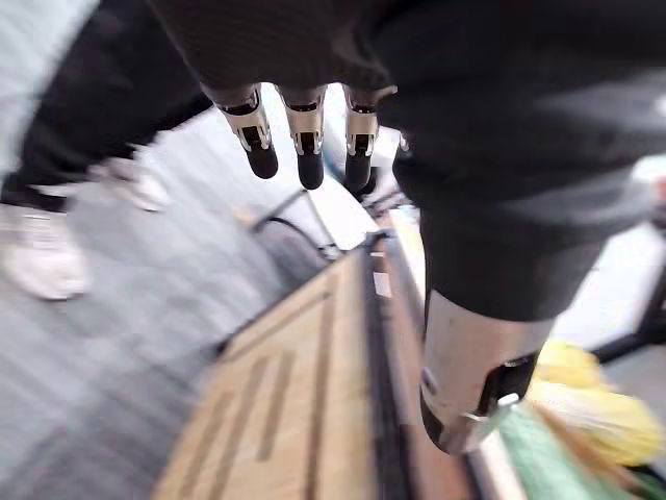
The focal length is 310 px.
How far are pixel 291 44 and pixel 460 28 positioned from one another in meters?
0.040

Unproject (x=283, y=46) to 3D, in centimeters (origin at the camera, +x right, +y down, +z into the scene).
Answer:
(-1.3, -4.8, 7.1)

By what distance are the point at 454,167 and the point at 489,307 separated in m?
0.029

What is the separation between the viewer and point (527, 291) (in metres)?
0.059

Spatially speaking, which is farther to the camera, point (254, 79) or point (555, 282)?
point (254, 79)

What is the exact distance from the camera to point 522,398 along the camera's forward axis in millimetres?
78

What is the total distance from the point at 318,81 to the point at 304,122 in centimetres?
8.3

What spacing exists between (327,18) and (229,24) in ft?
0.075

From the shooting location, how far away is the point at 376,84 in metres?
0.085

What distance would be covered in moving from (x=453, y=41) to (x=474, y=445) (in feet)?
0.305

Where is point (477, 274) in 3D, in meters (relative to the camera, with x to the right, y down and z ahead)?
(0.026, 0.003, 0.061)

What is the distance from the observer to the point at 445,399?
0.259 feet

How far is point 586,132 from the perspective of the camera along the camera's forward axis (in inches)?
1.79

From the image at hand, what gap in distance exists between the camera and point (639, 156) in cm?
5.0

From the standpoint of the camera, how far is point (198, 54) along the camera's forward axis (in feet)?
0.256

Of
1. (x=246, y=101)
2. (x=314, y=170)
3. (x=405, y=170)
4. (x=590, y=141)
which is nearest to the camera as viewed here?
(x=590, y=141)

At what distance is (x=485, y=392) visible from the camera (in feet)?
0.240

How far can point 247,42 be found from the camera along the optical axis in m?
0.071

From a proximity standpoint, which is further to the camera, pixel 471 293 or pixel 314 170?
pixel 314 170

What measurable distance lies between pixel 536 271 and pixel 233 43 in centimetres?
8.1

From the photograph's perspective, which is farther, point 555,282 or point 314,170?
point 314,170

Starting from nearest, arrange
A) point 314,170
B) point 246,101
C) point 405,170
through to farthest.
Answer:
point 405,170 → point 246,101 → point 314,170

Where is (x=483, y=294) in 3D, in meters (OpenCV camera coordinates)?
(0.028, 0.007, 0.063)
